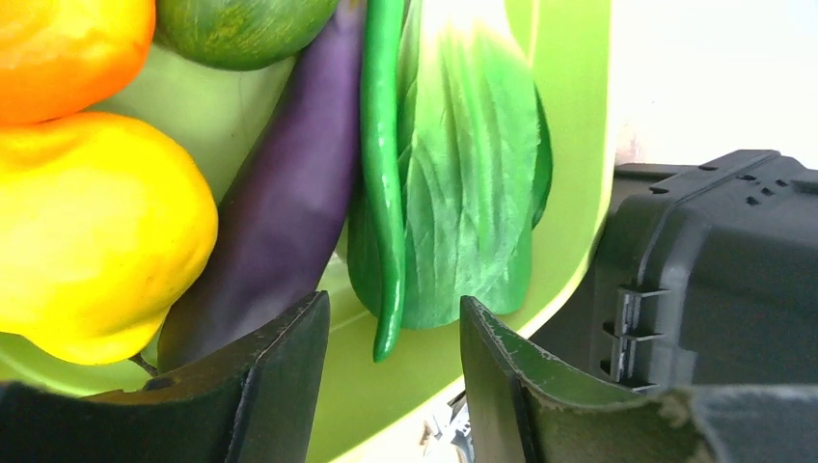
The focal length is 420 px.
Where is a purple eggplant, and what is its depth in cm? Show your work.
Location: (280, 212)
Endpoints: (237, 176), (342, 226)
Span in pixels = sqrt((342 - 237)**2 + (226 - 176)**2) = 116 px
Real span ~ 4.6 cm
Depth = focal length * real span / span in pixels = 420 * 4.6 / 116 = 16.7 cm
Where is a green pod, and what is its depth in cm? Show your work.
Location: (381, 174)
Endpoints: (364, 180), (400, 180)
Span in pixels = 400 - 364 = 36 px
Real span ~ 1.5 cm
Depth = focal length * real span / span in pixels = 420 * 1.5 / 36 = 17.5 cm
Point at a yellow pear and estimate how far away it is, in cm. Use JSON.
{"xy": [88, 231], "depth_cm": 10.7}
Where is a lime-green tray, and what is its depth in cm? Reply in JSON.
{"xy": [579, 145], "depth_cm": 22.2}
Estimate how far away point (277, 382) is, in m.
0.088
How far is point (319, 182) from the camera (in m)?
0.166
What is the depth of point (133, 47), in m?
0.115
